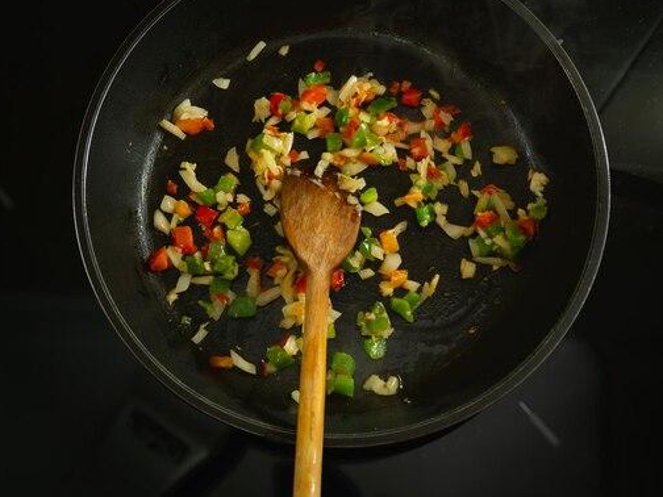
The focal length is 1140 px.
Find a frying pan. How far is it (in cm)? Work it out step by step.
Pixel: (390, 45)
Edge pixels: (90, 104), (599, 254)
Apparent span = sqrt((599 - 90)^2 + (254 - 104)^2) = 531 px
Actual span: about 27.5 cm
Distance = focal length * actual span / apparent span = 1140 * 27.5 / 531 = 59.0 cm
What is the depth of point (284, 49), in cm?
62.9
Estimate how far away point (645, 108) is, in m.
0.61
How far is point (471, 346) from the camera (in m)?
0.57
